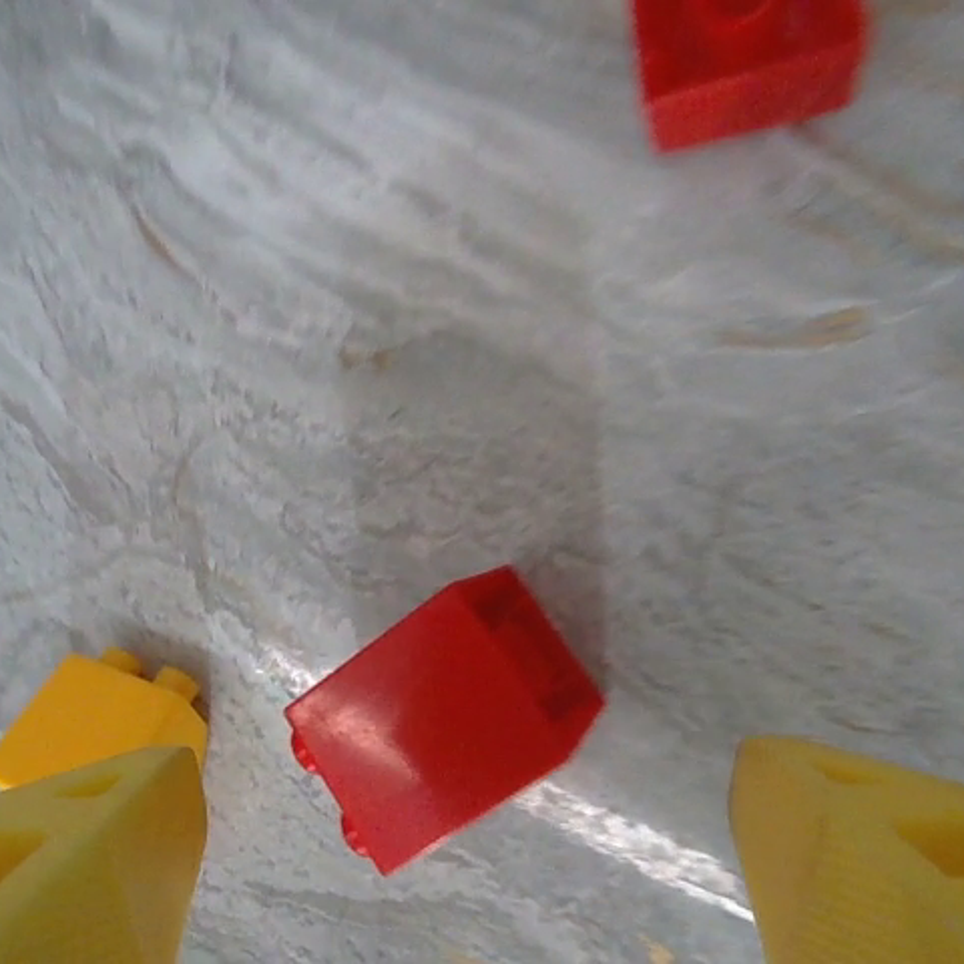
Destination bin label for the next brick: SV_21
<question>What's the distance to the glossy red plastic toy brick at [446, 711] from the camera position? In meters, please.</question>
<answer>0.120 meters</answer>
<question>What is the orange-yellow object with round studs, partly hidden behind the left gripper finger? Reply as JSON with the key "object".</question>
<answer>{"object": "toy building brick"}</answer>
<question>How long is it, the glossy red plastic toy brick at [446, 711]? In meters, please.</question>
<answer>0.048 meters</answer>
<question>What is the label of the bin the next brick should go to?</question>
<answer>SV_21</answer>
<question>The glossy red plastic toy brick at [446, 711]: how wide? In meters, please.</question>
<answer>0.031 meters</answer>
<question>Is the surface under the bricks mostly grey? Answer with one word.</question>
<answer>Yes</answer>
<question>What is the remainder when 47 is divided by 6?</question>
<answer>The remainder is 5, because 6 times 7 is 42 and 47 minus 42 is 5.</answer>
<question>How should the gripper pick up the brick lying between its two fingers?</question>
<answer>Line the fingers up with two opposite flat sides of the brick and close them gently so it doesn't twist or slip.</answer>
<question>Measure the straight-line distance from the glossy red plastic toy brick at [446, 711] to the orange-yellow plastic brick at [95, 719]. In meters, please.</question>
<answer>0.083 meters</answer>
